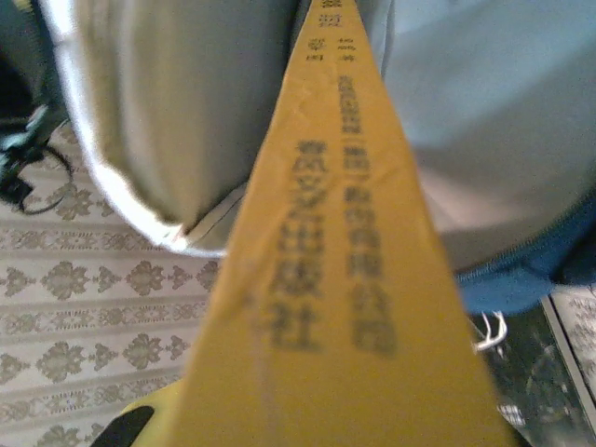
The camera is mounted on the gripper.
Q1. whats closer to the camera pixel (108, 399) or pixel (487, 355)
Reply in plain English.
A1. Pixel (487, 355), it seems.

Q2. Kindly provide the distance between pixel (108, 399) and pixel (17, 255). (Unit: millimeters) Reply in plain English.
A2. 302 millimetres or so.

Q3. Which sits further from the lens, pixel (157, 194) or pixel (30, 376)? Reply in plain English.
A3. Pixel (30, 376), it's more distant.

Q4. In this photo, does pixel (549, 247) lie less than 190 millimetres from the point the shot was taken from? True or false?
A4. True.

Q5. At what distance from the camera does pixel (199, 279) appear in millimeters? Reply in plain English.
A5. 770 millimetres, roughly.

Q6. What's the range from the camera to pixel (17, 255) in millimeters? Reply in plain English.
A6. Somewhere near 609 millimetres.

